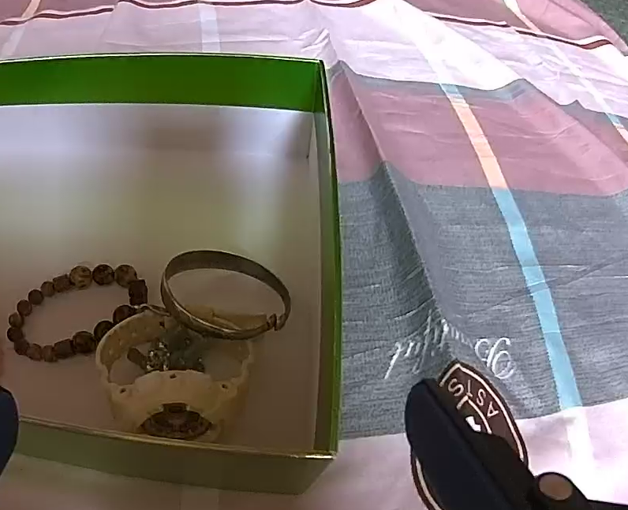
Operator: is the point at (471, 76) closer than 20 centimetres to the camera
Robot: No.
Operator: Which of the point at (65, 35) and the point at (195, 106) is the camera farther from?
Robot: The point at (65, 35), by depth.
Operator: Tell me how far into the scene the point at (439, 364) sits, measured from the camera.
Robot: Somewhere near 21.1 centimetres.
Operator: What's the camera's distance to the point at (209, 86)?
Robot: 25.4 centimetres.
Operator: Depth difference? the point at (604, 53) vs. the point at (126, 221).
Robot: 23.6 centimetres behind.
